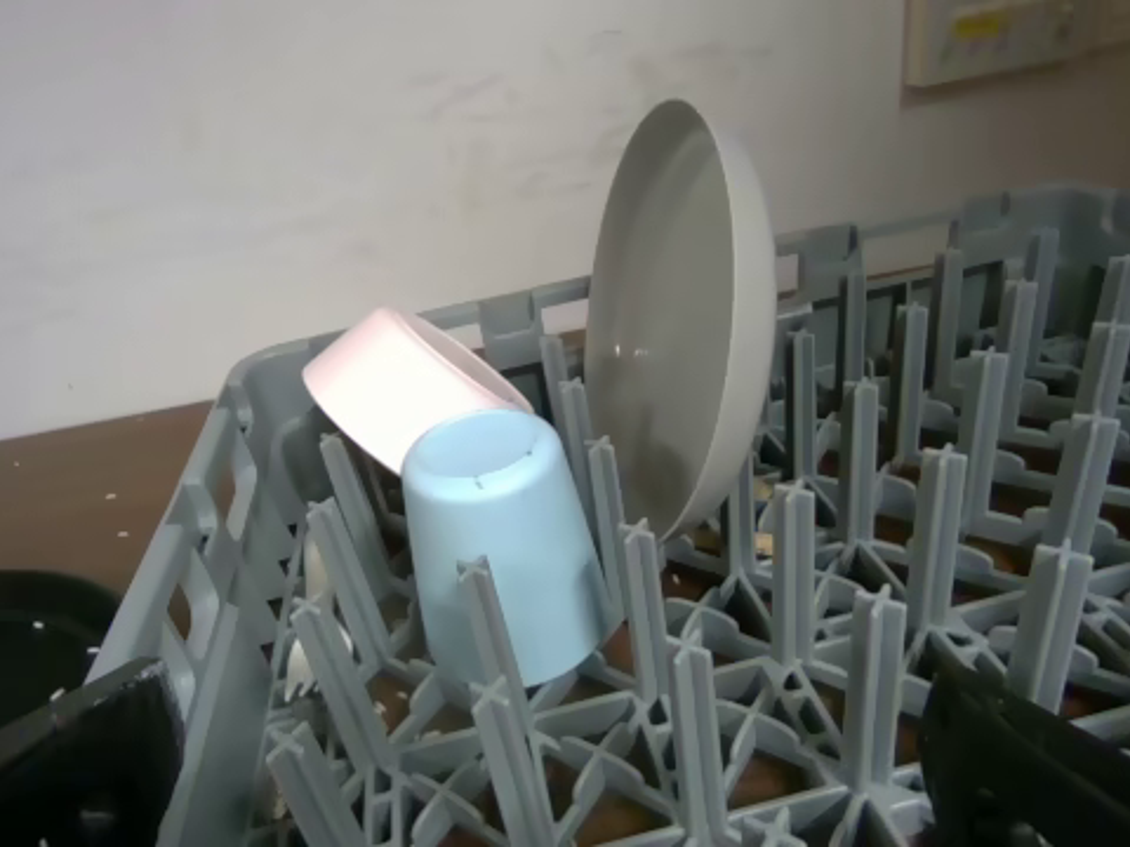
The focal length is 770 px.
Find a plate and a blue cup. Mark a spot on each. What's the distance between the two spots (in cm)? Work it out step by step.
Plate: pixel (683, 259), depth ≈ 32.9 cm
Blue cup: pixel (490, 495), depth ≈ 25.2 cm
Gap in the image plane ≈ 12.2 cm
Depth gap = 32.9 - 25.2 = 7.7 cm
Straight-line distance = √(gap in the image plane² + depth gap²) = √(12.2² + 7.7²) = 14.4 cm
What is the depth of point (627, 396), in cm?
37.9
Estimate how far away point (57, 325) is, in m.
0.597
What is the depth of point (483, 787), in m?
0.262
